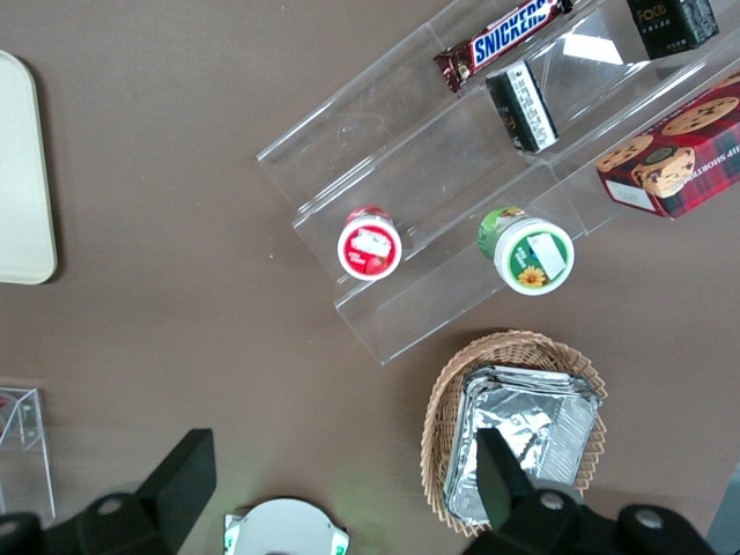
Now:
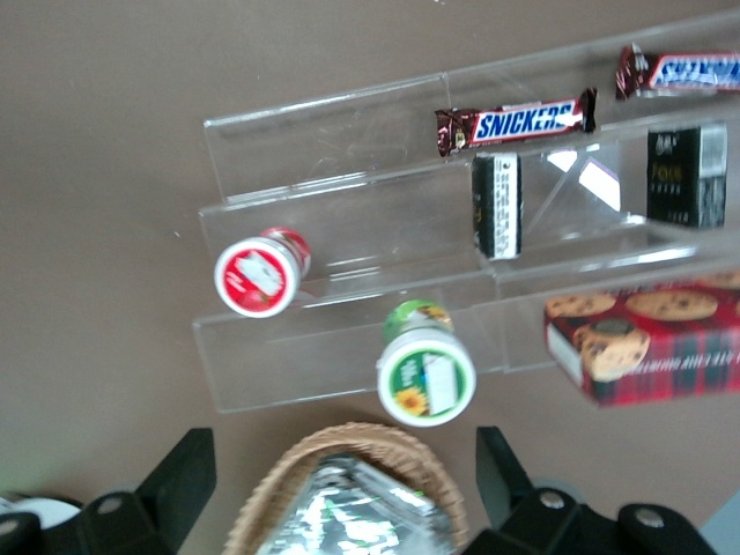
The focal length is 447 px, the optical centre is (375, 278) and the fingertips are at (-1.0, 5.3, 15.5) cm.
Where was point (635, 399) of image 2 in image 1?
[700, 199]
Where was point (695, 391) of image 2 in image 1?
out of view
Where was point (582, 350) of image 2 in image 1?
[643, 182]
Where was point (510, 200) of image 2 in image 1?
[533, 99]
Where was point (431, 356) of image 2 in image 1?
[532, 238]
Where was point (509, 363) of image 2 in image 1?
[586, 227]
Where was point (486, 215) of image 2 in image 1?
[518, 120]
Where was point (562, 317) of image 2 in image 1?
[615, 167]
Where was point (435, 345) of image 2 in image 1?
[531, 228]
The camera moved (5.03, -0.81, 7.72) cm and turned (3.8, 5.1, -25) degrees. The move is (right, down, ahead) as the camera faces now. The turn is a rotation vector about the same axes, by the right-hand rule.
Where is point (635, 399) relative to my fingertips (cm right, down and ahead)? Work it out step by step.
Same point in image 1: (700, 199)
Lens distortion: small
Corrected for the turn = (700, 199) rotated by (-3.8, -5.1, 25) degrees = (640, 360)
Shift in y = 360 - 399 = -39 px
Pixels from centre = 360 - 278 = 82 px
Depth = (focal length · move down - pixels from centre · move ahead) / shift = (447 · (-0.81) - 82 · 7.72) / (-39) = (-362.07 - 633.04) / (-39) = -995.11 / (-39) = 25.5 cm
Right of the camera ≈ 15.0 cm
Down from the camera ≈ 7.0 cm
From the fingertips = (right, down, depth) - fingertips = (15.0, 7.0, 25.5) - (-1.0, 5.3, 15.5) = (16.0, 1.7, 10.0) cm
If I closed now, would that point be between the fingertips? no
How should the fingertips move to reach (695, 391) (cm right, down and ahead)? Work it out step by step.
Same point in image 1: out of view, so can't triangulate
Estimated depth ≈ 24.9 cm
Right of the camera ≈ 18.1 cm
Down from the camera ≈ 6.4 cm
From the fingertips = (right, down, depth) - fingertips = (18.1, 6.4, 24.9) - (-1.0, 5.3, 15.5) = (19.1, 1.1, 9.4) cm
If I closed now, would that point be between the fingertips? no
